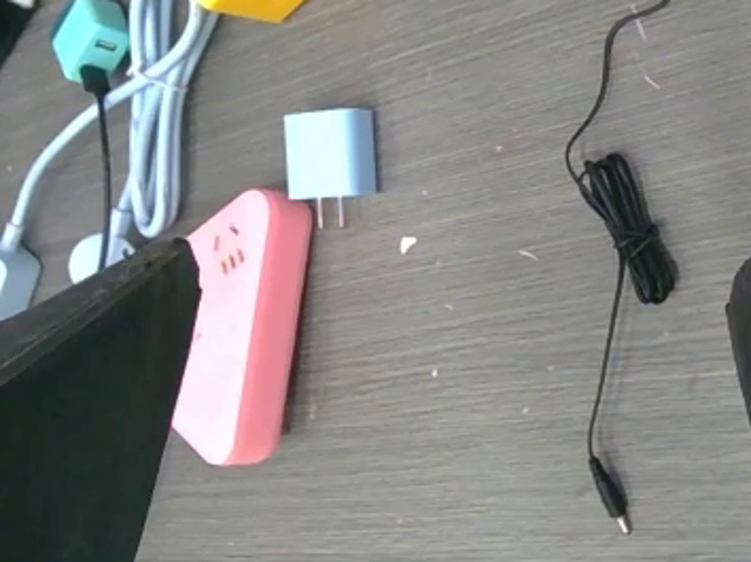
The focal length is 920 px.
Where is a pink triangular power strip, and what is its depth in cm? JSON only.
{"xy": [242, 327], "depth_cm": 44.4}
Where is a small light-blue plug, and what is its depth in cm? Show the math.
Pixel: (329, 153)
Opposite edges: (287, 170), (376, 165)
Size in the image = sqrt((376 - 287)^2 + (170 - 165)^2) = 89 px
Real size ≈ 4.4 cm
Distance = focal length * real size / size in the image = 920 * 4.4 / 89 = 45.5 cm
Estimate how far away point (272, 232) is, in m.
0.448
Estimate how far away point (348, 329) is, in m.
0.463
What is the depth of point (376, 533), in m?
0.455
